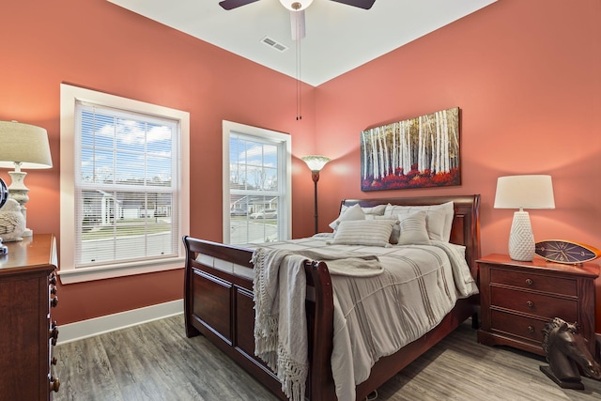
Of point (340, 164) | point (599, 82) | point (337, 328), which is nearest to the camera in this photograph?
point (337, 328)

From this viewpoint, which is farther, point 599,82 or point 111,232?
point 111,232

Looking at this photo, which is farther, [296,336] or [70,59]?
[70,59]

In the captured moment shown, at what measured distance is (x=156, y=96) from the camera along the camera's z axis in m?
3.06

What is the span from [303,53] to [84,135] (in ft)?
8.77

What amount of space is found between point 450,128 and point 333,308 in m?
2.61

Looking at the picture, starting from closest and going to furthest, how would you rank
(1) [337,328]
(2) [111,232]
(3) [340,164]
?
(1) [337,328], (2) [111,232], (3) [340,164]

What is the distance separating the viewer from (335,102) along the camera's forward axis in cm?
441

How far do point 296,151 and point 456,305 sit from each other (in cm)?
294

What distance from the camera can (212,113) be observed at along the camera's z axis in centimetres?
349

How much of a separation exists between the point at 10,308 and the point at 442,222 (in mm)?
3032

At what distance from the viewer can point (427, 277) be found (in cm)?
208

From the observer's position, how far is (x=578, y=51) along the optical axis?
7.68ft

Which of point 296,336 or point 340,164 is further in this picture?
point 340,164

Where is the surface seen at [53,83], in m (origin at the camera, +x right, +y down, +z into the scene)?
(-2.16, -1.03, 2.49)

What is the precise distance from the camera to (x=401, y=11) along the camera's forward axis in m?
2.92

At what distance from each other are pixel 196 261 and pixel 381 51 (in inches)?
133

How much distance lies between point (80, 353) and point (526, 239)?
375 cm

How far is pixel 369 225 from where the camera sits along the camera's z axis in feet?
9.18

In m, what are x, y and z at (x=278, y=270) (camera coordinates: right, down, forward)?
(-0.12, 0.39, 1.56)

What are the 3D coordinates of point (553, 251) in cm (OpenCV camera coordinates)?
(204, 41, 229)

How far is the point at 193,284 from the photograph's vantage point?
8.35 ft

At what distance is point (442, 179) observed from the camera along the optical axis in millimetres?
3148
